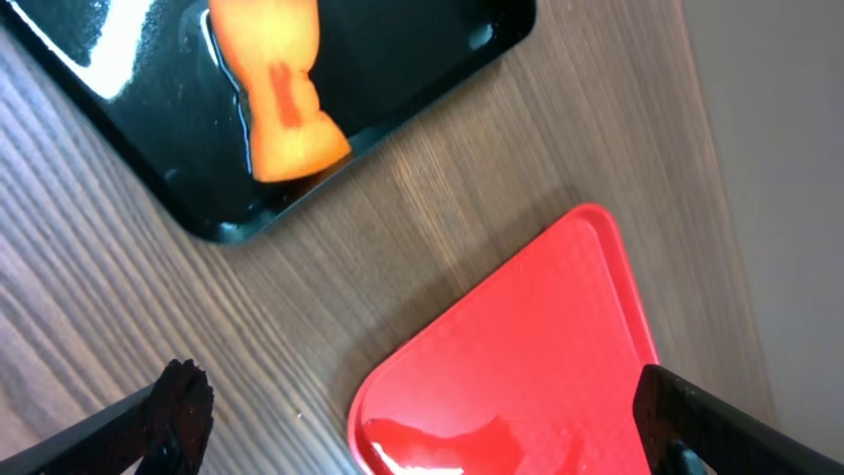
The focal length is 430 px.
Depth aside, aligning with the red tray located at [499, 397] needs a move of 6.5 cm right and 21.0 cm down.
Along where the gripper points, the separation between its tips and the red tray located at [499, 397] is 19.8 cm.
